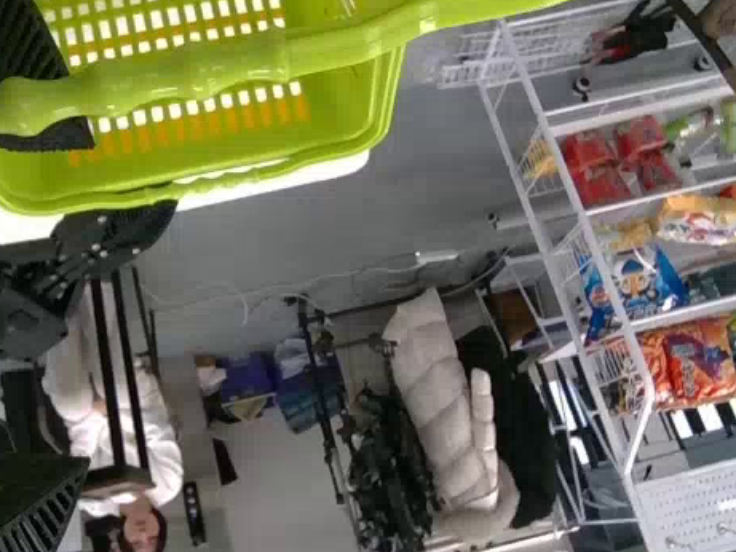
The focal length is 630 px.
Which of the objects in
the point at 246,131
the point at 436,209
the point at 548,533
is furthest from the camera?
the point at 548,533

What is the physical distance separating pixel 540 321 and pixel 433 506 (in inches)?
46.90

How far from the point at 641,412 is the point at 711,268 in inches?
28.10

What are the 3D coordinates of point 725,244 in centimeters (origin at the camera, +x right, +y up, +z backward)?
(98.1, 8.4, -182.0)

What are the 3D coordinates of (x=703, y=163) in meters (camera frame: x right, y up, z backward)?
(1.099, 0.369, -2.180)

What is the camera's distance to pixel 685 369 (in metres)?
1.602

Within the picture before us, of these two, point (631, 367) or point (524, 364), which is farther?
point (524, 364)

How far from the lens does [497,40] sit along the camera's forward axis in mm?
1774

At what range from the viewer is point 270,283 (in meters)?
3.203

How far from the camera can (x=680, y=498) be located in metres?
1.533

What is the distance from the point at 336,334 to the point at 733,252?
2.334m

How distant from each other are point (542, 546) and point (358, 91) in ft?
12.395

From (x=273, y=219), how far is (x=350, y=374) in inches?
45.25

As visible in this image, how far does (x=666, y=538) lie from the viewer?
4.930 feet

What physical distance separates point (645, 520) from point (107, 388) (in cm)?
145.8

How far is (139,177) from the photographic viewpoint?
41.7 cm

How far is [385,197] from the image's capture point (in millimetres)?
2711

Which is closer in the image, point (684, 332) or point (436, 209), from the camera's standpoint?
point (684, 332)

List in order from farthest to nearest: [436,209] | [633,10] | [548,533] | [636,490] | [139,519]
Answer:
[548,533]
[436,209]
[139,519]
[633,10]
[636,490]

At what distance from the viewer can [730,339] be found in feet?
5.356

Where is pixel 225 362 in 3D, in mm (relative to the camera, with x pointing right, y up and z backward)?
(-972, -595, -4200)

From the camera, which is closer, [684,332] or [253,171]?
[253,171]

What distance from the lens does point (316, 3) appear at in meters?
0.435
